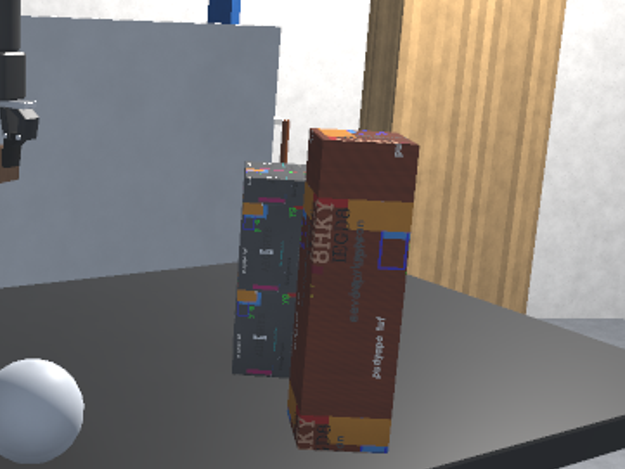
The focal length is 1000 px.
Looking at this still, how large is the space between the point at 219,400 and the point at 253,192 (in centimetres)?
16.4

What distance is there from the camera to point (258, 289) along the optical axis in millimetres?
812

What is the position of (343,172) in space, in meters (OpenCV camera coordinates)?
(0.020, -0.040, 0.658)

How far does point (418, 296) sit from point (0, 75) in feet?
1.66

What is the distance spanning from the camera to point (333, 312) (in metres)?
0.68

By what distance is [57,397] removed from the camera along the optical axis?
0.61m

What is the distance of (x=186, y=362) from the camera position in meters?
0.84

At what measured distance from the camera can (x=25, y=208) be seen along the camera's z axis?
118.4cm

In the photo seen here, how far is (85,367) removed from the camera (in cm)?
80.8

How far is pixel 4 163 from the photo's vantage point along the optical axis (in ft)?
2.95

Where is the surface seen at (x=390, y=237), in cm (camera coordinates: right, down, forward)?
(5.0, 0.2, 67.2)

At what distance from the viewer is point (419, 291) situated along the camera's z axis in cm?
113.4

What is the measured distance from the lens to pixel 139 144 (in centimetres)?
126.8

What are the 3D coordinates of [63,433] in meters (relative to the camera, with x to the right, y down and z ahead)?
(-0.155, 0.124, 0.613)
